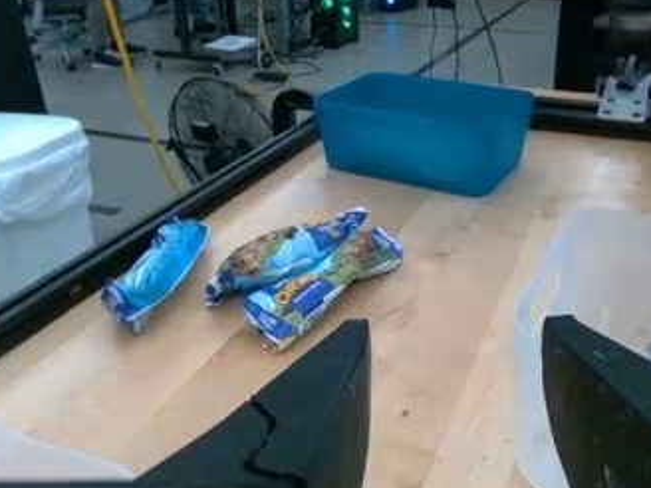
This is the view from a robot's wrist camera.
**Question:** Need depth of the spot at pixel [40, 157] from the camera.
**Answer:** About 58.1 in.

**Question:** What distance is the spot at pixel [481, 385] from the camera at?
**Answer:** Looks like 13.5 in.

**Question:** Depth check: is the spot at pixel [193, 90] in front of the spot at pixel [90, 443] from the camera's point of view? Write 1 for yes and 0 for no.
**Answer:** 0

